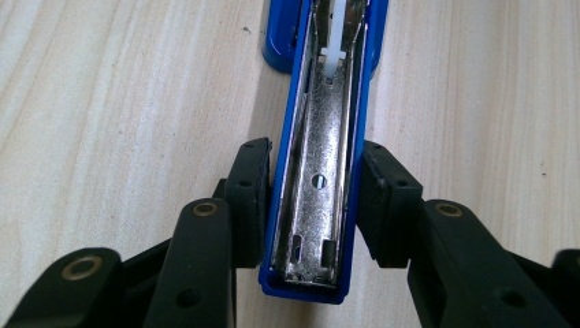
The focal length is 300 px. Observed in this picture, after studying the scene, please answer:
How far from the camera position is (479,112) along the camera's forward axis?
0.445 ft

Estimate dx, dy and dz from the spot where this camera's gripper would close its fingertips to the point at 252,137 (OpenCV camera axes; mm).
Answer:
(-25, -13, 9)

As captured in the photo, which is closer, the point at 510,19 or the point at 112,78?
the point at 112,78

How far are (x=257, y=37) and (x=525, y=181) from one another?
135 millimetres

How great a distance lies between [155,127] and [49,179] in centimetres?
4.2

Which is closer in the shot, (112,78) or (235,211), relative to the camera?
(235,211)

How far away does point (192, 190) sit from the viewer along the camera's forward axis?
0.11 metres

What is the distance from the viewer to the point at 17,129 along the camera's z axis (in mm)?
111

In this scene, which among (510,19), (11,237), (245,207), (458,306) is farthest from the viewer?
(510,19)

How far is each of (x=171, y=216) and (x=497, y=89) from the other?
155 mm

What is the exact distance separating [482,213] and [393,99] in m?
0.06

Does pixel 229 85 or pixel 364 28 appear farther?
pixel 229 85

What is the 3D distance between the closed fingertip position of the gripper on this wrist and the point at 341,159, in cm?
2.7

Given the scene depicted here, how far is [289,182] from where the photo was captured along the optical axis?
85 mm

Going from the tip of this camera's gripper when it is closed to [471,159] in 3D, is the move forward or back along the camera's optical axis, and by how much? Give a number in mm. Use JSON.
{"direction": "forward", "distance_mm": 19}

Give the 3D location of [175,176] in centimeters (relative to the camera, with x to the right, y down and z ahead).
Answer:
(-4.4, 0.5, 11.5)

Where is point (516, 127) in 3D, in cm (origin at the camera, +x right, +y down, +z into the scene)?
(10.5, -1.7, 13.6)

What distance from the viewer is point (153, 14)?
4.96 inches

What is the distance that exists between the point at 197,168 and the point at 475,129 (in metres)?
0.12

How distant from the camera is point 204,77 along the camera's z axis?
0.12 m

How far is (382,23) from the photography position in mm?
120

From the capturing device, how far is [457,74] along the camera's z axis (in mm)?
138

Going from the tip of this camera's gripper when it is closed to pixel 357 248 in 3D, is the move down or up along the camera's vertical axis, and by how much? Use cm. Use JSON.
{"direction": "down", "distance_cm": 3.1}

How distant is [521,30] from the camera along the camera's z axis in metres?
0.15

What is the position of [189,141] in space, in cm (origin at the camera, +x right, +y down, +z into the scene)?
(-4.0, -0.9, 11.8)

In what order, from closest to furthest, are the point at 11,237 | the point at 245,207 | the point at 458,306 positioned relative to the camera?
the point at 458,306, the point at 245,207, the point at 11,237
